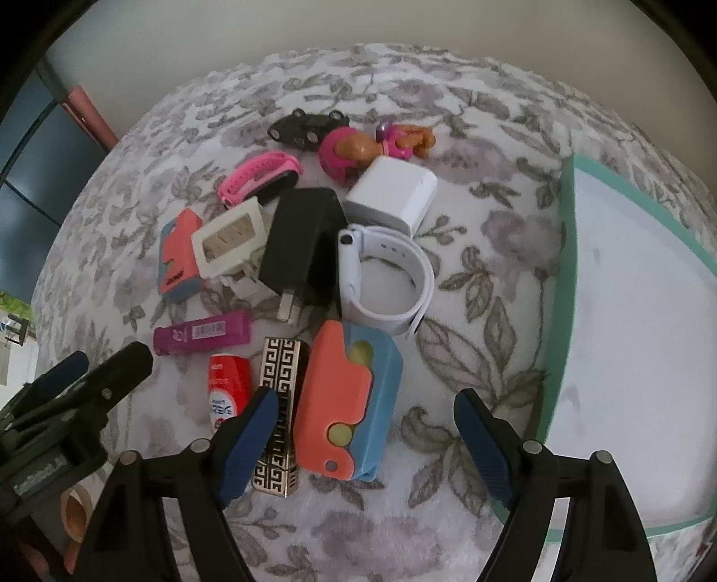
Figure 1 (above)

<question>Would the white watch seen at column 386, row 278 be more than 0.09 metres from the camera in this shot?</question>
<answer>yes</answer>
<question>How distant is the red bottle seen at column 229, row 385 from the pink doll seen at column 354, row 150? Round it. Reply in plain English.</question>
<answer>The distance of the pink doll seen at column 354, row 150 from the red bottle seen at column 229, row 385 is about 0.15 metres.</answer>
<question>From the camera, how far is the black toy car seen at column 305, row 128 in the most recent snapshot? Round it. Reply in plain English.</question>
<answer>The photo places the black toy car seen at column 305, row 128 in the most recent snapshot at a depth of 0.18 metres.</answer>
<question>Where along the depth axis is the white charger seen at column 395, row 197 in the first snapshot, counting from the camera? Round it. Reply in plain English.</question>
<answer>The white charger seen at column 395, row 197 in the first snapshot lies at roughly 0.14 metres from the camera.</answer>
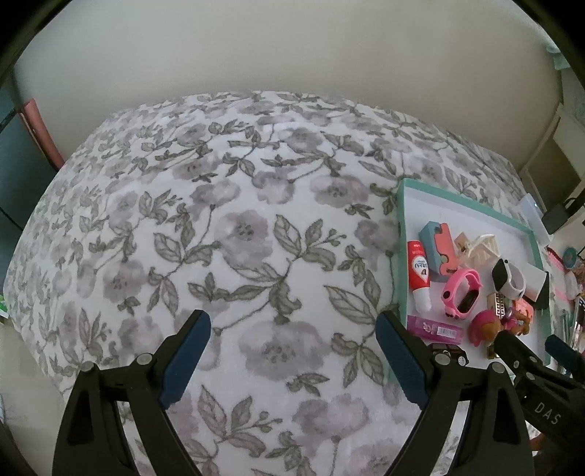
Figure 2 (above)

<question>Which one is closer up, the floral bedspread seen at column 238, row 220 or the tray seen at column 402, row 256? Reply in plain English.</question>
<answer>Of the floral bedspread seen at column 238, row 220 and the tray seen at column 402, row 256, nearest the camera position is the tray.</answer>
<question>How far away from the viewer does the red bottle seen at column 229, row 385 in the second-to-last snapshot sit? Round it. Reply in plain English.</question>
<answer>Seen from the camera, the red bottle seen at column 229, row 385 in the second-to-last snapshot lies at a depth of 0.13 metres.</answer>
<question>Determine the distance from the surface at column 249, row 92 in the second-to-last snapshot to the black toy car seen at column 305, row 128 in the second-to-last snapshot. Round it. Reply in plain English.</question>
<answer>The Euclidean distance from the surface at column 249, row 92 in the second-to-last snapshot to the black toy car seen at column 305, row 128 in the second-to-last snapshot measures 0.23 metres.</answer>
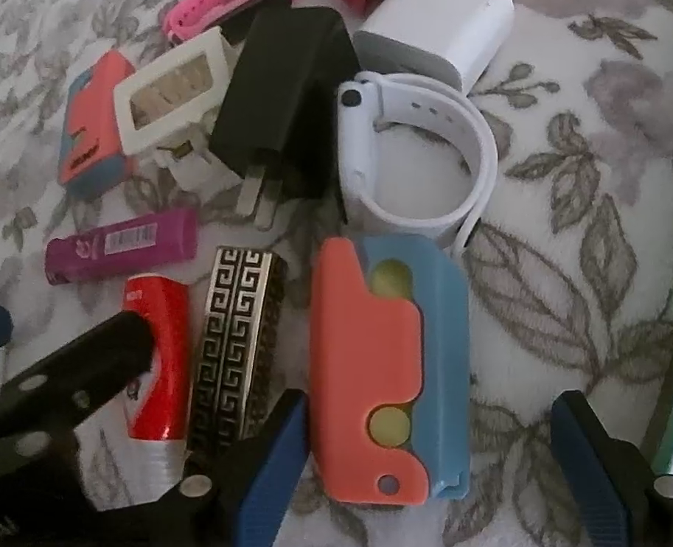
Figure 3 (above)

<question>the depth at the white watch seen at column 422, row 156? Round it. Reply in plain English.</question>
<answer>Looking through the camera, the white watch seen at column 422, row 156 is about 0.15 metres away.</answer>
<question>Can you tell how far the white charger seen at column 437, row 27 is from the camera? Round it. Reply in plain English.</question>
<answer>Measured from the camera, the white charger seen at column 437, row 27 is 0.13 metres away.</answer>
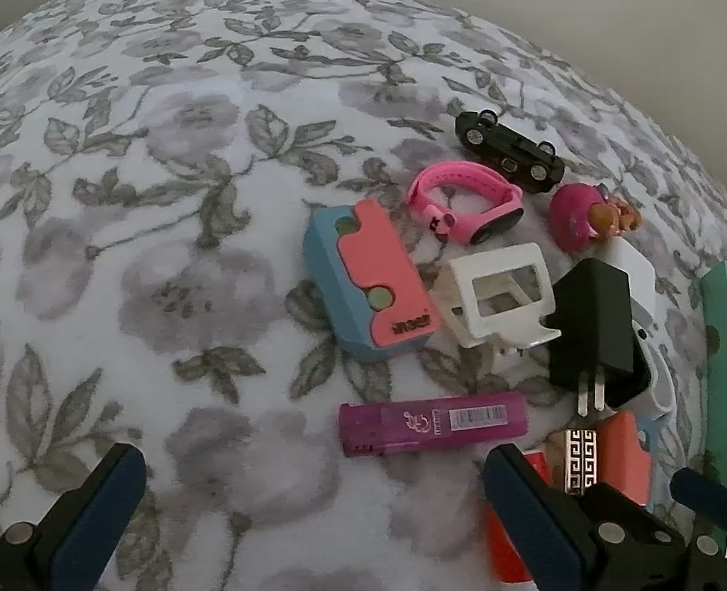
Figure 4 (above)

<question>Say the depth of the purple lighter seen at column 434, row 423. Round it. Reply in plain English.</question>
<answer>The estimated depth of the purple lighter seen at column 434, row 423 from the camera is 0.15 metres.</answer>
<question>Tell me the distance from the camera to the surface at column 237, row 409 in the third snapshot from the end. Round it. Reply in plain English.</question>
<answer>The surface at column 237, row 409 in the third snapshot from the end appears at a camera distance of 0.16 metres.</answer>
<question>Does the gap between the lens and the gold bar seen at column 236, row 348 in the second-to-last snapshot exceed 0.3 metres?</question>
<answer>no</answer>
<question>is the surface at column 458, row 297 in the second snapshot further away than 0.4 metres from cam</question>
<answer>no</answer>
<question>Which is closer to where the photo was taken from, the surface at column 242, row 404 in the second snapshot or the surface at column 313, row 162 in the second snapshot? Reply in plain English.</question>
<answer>The surface at column 242, row 404 in the second snapshot and the surface at column 313, row 162 in the second snapshot differ in depth, and the closer of them is the surface at column 242, row 404 in the second snapshot.</answer>
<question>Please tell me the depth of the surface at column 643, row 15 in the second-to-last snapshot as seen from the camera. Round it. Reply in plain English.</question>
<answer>The camera's distance to the surface at column 643, row 15 in the second-to-last snapshot comes out to 0.14 metres.</answer>
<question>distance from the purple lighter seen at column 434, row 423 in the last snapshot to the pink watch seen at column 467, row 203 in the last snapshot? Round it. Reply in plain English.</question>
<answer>Measured point to point, the purple lighter seen at column 434, row 423 in the last snapshot and the pink watch seen at column 467, row 203 in the last snapshot are 0.13 metres apart.</answer>
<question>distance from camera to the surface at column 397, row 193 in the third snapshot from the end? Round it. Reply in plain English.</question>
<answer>Along the camera's viewing axis, the surface at column 397, row 193 in the third snapshot from the end is 0.26 metres out.</answer>
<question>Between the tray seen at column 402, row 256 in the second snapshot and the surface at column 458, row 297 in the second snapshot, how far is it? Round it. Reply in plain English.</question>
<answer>The real-world distance between the surface at column 458, row 297 in the second snapshot and the tray seen at column 402, row 256 in the second snapshot is approximately 0.09 metres.</answer>
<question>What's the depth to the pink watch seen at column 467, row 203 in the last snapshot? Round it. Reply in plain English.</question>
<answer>The camera's distance to the pink watch seen at column 467, row 203 in the last snapshot comes out to 0.23 metres.</answer>
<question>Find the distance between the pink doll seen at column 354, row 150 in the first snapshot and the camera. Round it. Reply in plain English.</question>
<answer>From where the picture was taken, the pink doll seen at column 354, row 150 in the first snapshot is about 0.15 metres away.</answer>
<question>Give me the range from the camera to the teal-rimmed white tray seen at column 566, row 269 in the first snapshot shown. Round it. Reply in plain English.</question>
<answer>The teal-rimmed white tray seen at column 566, row 269 in the first snapshot shown is at a depth of 0.12 metres.</answer>
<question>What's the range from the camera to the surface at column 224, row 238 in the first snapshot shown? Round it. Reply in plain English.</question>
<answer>The photo places the surface at column 224, row 238 in the first snapshot shown at a depth of 0.15 metres.</answer>
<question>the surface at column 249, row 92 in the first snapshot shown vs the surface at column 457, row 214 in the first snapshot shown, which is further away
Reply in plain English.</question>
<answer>For the surface at column 249, row 92 in the first snapshot shown versus the surface at column 457, row 214 in the first snapshot shown, the deeper object is the surface at column 249, row 92 in the first snapshot shown.</answer>
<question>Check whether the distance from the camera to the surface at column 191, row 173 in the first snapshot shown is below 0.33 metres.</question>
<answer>yes</answer>
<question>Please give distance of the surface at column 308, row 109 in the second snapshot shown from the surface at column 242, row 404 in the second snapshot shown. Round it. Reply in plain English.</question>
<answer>The estimated distance from the surface at column 242, row 404 in the second snapshot shown to the surface at column 308, row 109 in the second snapshot shown is 0.48 metres.</answer>
